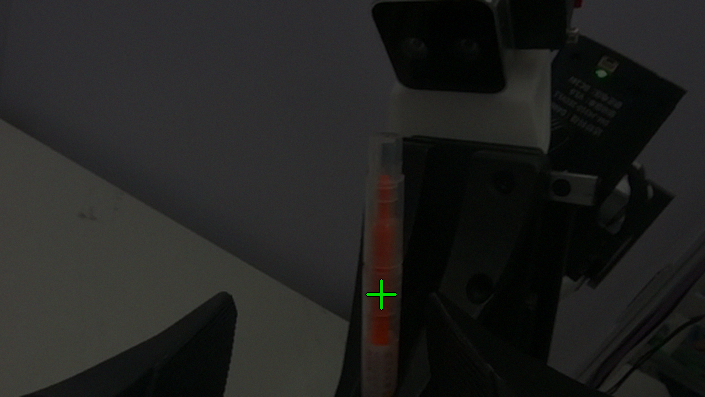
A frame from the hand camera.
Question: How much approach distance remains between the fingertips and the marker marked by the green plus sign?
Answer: 0.5 centimeters

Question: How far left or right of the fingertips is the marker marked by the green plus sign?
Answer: 1.6 centimeters to the right

